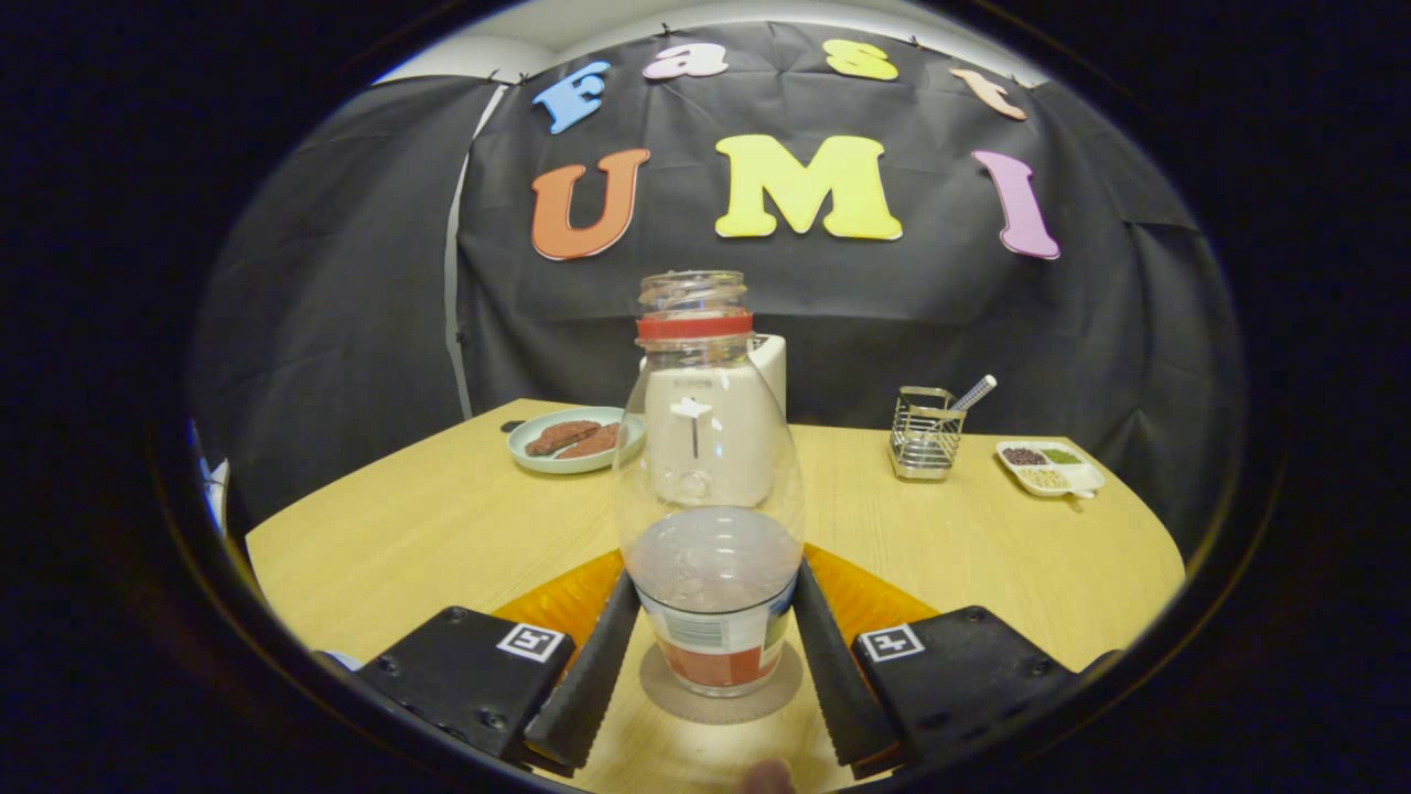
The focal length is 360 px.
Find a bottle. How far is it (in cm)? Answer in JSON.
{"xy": [708, 481], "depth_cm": 9.3}
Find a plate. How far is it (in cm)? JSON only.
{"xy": [546, 464], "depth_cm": 40.2}
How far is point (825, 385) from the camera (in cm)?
60.4
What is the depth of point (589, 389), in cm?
75.8
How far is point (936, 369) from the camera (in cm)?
54.1
